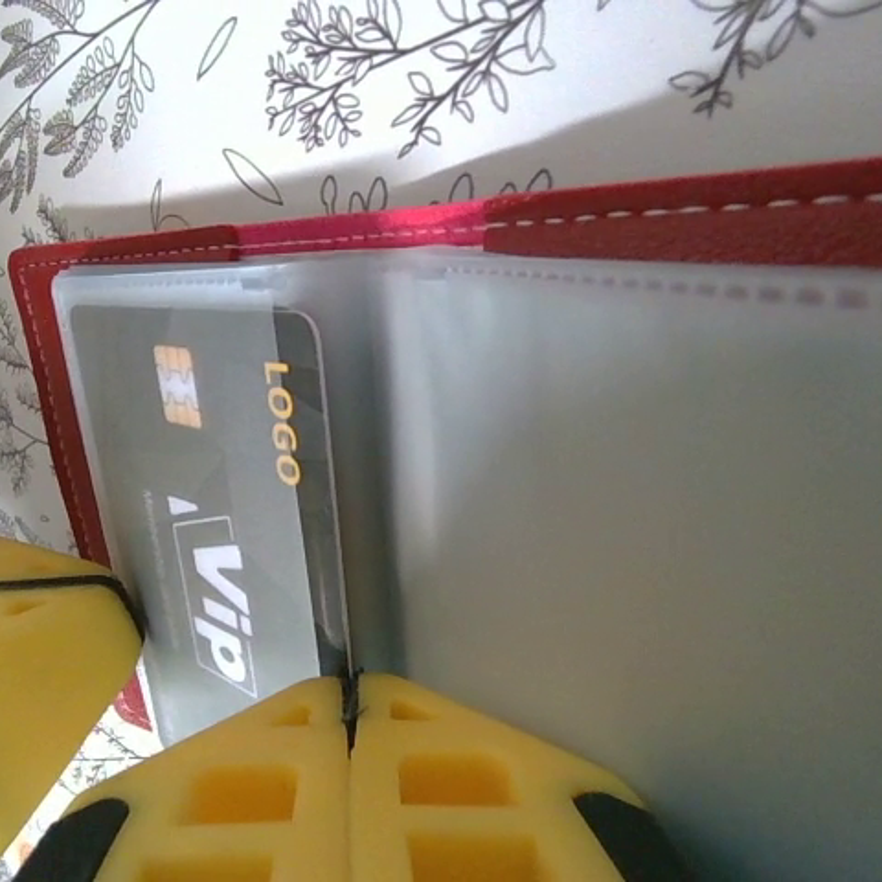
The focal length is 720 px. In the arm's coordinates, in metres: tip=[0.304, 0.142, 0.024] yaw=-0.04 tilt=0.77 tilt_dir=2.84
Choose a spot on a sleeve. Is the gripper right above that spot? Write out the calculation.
Sleeve: pixel (629, 515)
Spot straight below the gripper: (414, 668)
Offset right in the image ≈ 0.035 m
Offset up in the image ≈ 0.036 m
Image right, in the arm's axes = (cos(yaw), sin(yaw)) = (cos(-0.04), sin(-0.04)) = (0.999, -0.040)
Image up, in the arm's axes = (-sin(yaw), cos(yaw)) = (0.040, 0.999)
Move = offset right × image right + offset up × image up = 0.035 × (0.999, -0.040) + 0.036 × (0.040, 0.999) = (0.036, 0.035) m
Target = tip + move = (0.304, 0.142) + (0.036, 0.035) = (0.340, 0.177) m
Distance to move = √(0.036² + 0.035²) = 0.050 m
Lined up (within 0.02 m)? 0.050 ≥ 0.02, so no
